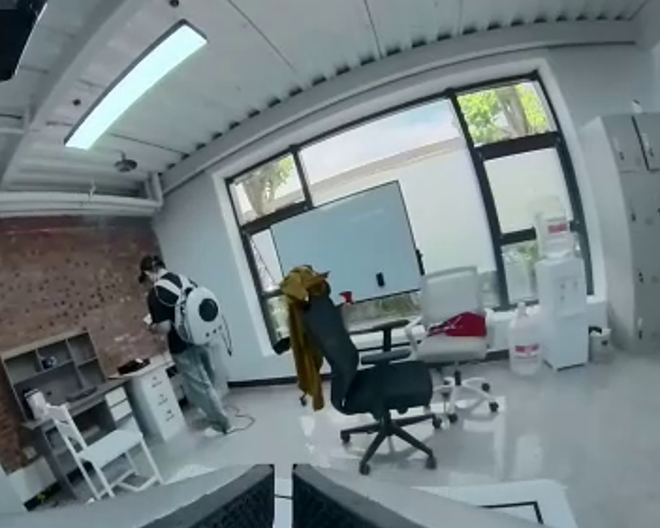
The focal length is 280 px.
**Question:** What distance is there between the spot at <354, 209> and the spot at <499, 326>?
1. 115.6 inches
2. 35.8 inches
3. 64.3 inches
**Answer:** 3

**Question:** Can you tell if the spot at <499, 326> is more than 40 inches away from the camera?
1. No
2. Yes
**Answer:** 2

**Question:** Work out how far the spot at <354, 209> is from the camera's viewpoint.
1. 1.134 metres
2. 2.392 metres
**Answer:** 2

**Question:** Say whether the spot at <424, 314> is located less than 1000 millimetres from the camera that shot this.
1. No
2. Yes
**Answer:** 1

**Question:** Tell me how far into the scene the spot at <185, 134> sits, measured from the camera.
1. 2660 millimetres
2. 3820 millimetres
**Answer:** 1

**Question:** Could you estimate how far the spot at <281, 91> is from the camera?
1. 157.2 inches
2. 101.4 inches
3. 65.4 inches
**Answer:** 2

